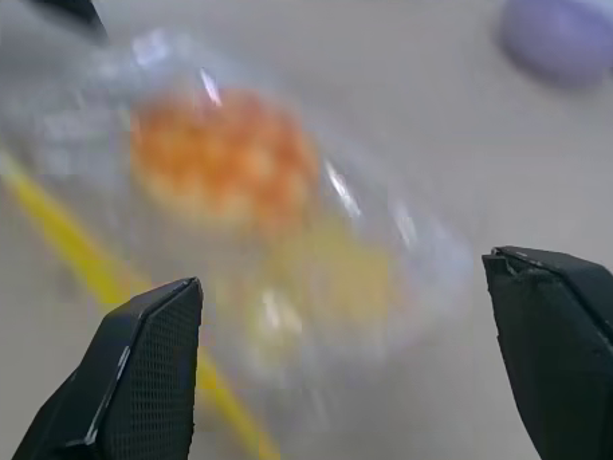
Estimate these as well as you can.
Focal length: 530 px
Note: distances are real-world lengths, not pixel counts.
Going straight from the spot at <110, 137> to the spot at <505, 272> covers 19 centimeters.
The distance separating the spot at <503, 275> and the spot at <534, 82> is roughly 40 centimeters.
The picture puts the spot at <505, 272> at a depth of 9 centimeters.
Seen from the camera, the spot at <110, 137> lies at a depth of 23 centimeters.
From the camera's viewpoint, the farther of the spot at <534, 82> and the spot at <503, 275> is the spot at <534, 82>.
Of the spot at <144, 113> and the spot at <95, 338>, the camera is closer to the spot at <95, 338>.
Going straight from the spot at <95, 338> to the spot at <144, 113> covers 19 centimeters.
The spot at <124, 424> appears at a camera distance of 6 centimeters.
